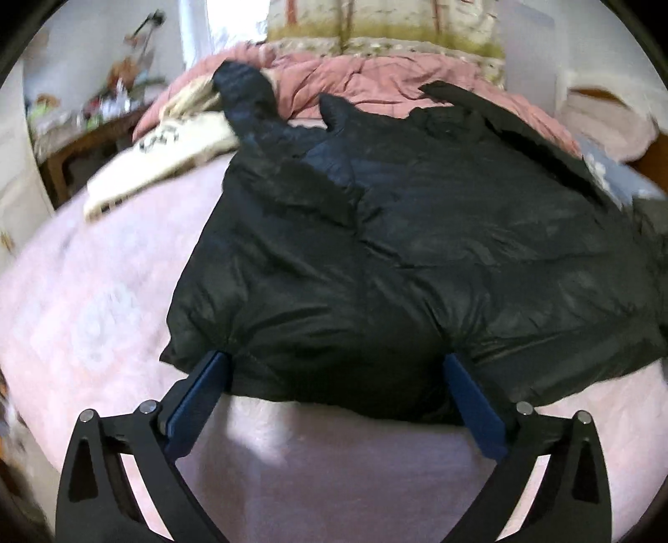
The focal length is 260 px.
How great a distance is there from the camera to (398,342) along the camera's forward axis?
0.103m

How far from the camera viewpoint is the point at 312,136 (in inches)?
12.99

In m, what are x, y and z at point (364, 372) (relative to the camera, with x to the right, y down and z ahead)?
(0.013, 0.038, 0.100)

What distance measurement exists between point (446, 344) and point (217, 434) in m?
0.113

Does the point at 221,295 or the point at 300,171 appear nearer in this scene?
the point at 221,295

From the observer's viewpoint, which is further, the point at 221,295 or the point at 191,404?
the point at 221,295

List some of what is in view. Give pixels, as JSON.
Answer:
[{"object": "pink bedsheet", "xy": [105, 293]}]

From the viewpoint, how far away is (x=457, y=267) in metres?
0.132

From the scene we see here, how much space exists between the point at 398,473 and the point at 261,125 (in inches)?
17.83

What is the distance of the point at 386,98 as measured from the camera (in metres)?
0.507

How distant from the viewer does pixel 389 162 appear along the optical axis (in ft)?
0.883

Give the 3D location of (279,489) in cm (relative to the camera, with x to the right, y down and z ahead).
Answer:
(-2.1, 8.6, 7.7)

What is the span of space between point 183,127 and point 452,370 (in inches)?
21.87

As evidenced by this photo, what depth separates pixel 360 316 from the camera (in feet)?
0.351

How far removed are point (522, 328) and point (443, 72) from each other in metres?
0.809

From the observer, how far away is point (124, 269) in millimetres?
182

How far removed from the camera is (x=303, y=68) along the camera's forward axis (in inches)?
20.94
